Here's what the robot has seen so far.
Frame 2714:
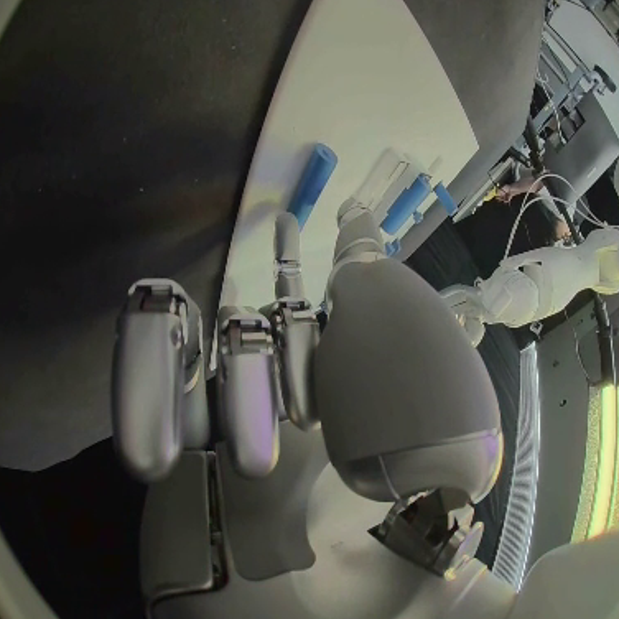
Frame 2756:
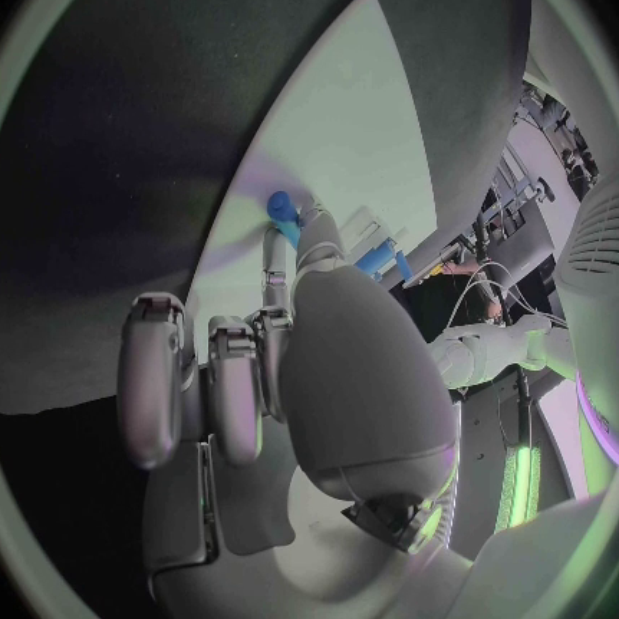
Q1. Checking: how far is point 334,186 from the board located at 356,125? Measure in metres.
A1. 0.036 m

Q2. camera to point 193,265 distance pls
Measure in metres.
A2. 0.111 m

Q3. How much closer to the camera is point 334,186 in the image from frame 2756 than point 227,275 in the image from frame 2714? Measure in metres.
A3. 0.046 m

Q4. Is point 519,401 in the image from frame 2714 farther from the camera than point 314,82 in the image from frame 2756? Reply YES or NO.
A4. YES

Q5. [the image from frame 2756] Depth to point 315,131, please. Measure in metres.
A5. 0.076 m

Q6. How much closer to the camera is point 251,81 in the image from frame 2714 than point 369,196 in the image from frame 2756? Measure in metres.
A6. 0.074 m

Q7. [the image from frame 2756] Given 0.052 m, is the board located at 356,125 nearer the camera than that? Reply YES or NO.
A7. NO

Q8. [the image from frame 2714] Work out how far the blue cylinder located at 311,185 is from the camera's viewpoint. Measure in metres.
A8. 0.113 m

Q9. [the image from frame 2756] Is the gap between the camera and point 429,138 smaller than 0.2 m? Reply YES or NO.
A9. YES

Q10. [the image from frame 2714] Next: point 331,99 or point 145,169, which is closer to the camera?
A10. point 145,169

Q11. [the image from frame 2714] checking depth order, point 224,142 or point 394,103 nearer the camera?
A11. point 224,142

